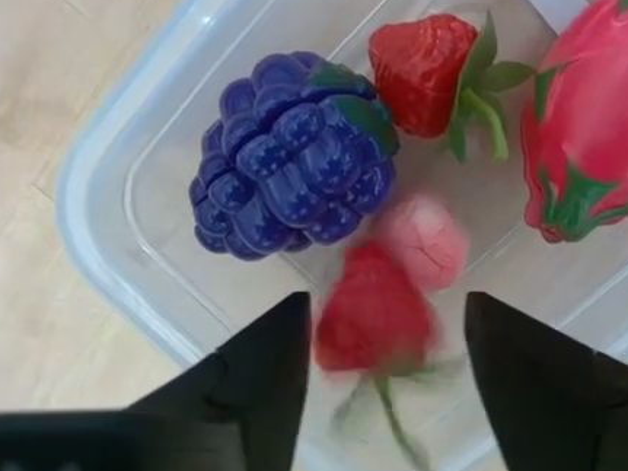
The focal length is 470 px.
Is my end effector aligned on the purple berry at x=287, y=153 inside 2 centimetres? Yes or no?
no
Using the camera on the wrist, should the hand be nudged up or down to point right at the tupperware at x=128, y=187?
up
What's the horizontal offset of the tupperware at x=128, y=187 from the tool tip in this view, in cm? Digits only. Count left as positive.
8.4
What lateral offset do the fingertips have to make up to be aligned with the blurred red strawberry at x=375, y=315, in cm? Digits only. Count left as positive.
0.4
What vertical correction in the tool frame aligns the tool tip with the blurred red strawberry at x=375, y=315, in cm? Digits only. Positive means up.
0.4
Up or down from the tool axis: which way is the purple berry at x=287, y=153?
up
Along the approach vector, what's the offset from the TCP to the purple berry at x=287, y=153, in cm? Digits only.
1.1
